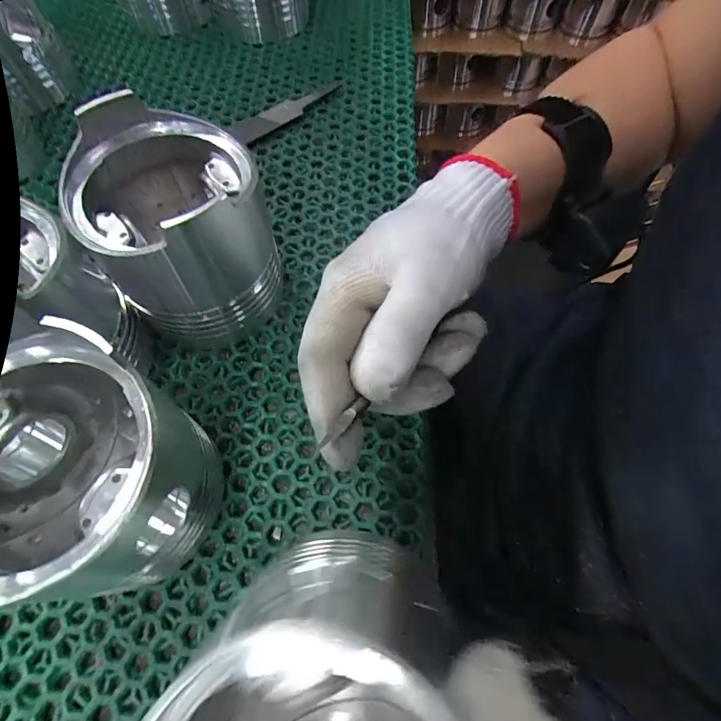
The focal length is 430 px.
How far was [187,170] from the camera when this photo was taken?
22.5 cm

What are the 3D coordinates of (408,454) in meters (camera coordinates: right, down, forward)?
(0.024, 0.048, 0.219)

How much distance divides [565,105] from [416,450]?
0.208 metres

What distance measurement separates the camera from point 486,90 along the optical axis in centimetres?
82.4

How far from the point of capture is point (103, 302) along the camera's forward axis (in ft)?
0.668

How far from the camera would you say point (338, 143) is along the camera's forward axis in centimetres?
31.8

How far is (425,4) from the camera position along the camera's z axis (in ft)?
2.273

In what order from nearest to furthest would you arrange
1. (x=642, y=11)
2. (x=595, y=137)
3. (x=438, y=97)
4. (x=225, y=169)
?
(x=225, y=169), (x=595, y=137), (x=642, y=11), (x=438, y=97)

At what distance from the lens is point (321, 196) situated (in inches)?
11.65

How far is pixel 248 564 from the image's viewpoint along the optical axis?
7.81 inches

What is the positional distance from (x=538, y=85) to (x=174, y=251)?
36.37 inches

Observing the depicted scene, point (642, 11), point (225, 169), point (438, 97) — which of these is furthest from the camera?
point (438, 97)

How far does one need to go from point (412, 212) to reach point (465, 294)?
0.042 m

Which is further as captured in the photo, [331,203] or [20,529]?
[331,203]

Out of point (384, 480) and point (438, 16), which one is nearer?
point (384, 480)

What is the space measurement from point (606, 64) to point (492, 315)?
0.549 feet

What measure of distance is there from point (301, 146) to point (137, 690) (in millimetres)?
331

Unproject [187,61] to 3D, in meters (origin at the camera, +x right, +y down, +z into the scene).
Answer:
(-0.141, -0.245, 0.349)

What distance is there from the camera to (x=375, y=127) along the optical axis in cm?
32.6

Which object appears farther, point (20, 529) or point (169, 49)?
point (169, 49)

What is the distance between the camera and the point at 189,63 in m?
0.348

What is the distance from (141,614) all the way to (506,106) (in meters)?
0.998

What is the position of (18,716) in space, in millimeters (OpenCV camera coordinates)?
(-138, 144, 172)
